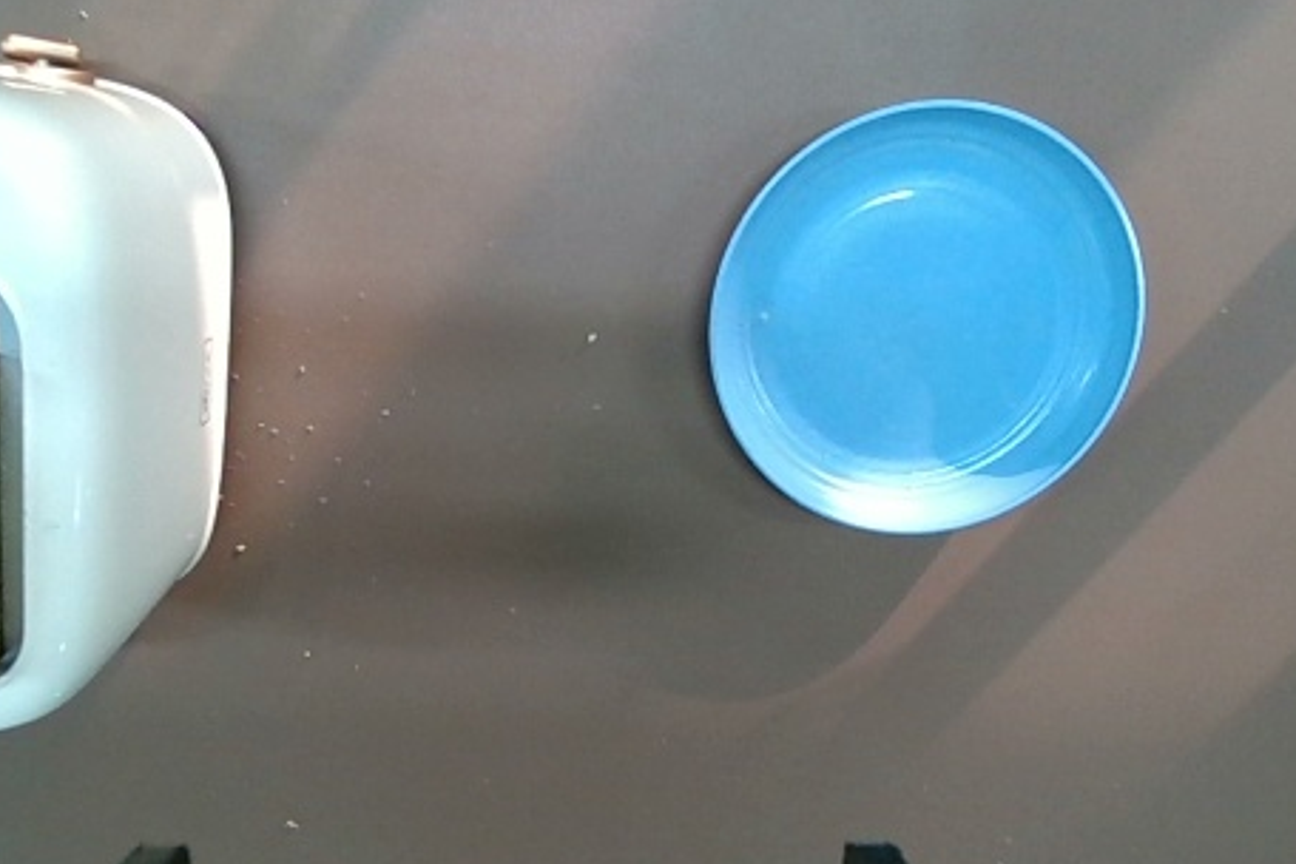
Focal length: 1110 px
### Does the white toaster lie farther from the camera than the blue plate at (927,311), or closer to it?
closer

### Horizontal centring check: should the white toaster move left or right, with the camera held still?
right

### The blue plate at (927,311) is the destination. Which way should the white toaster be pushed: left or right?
right

